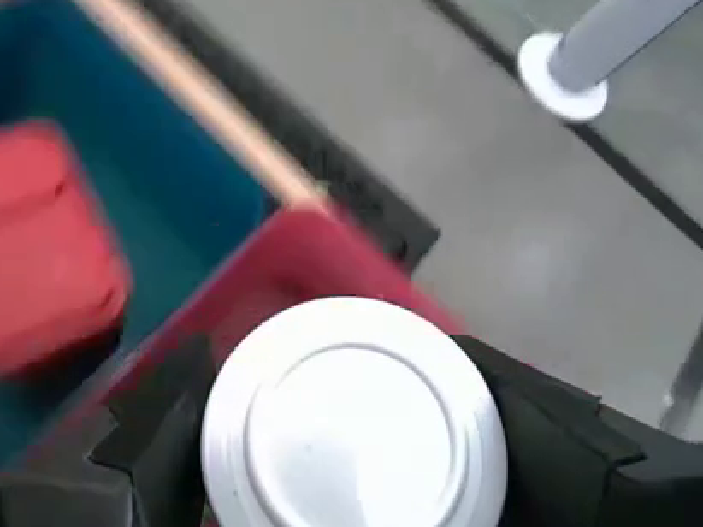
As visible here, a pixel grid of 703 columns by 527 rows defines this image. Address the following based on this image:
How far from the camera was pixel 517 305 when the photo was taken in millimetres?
1358

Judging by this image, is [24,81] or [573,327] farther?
[573,327]

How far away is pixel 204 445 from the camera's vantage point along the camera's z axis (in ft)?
0.26

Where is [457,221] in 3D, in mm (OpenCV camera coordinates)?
(248, -101, 1377)

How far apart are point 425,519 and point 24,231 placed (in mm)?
131

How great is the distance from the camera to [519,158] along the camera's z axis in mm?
1518

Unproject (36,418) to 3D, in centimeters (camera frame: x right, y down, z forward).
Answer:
(-12.2, 6.0, 19.9)

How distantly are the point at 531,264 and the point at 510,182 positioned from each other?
0.22 meters

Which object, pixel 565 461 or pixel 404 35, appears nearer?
pixel 565 461

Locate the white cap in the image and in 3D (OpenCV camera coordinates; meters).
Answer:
(238,464), at (-0.017, 0.030, 0.080)

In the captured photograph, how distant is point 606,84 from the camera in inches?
68.24

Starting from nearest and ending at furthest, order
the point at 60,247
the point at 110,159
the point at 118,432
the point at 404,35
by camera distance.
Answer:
the point at 118,432
the point at 60,247
the point at 110,159
the point at 404,35

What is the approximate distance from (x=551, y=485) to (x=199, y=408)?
0.05 m

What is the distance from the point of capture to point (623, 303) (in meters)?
1.47

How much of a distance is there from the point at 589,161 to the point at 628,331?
0.47 metres

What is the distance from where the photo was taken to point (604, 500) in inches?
2.56

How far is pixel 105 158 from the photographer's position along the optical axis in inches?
9.43

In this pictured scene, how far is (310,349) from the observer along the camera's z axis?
0.09m

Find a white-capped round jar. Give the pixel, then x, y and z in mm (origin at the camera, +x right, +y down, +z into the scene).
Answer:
(351, 432), at (0, 25, 84)
